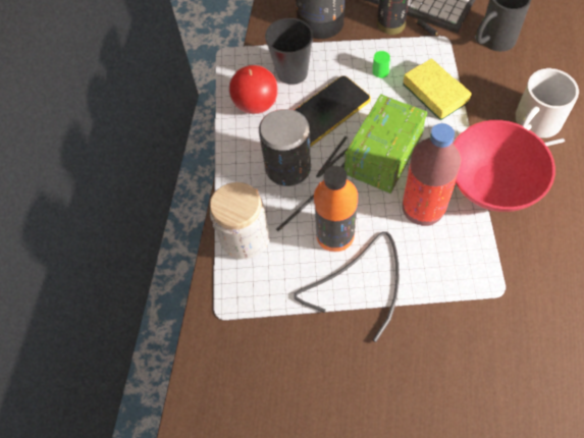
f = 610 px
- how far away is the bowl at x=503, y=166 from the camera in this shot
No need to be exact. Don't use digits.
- ninety-eight centimetres
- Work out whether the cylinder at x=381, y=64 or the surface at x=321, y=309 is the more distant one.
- the cylinder at x=381, y=64
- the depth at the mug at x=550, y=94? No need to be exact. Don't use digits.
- one hundred two centimetres
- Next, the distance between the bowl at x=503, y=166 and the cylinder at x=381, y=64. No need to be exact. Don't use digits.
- twenty-seven centimetres
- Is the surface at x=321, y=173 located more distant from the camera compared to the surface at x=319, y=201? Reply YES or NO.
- YES
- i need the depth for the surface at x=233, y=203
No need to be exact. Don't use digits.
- eighty-five centimetres
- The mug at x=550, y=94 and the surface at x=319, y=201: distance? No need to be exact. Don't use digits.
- forty-nine centimetres
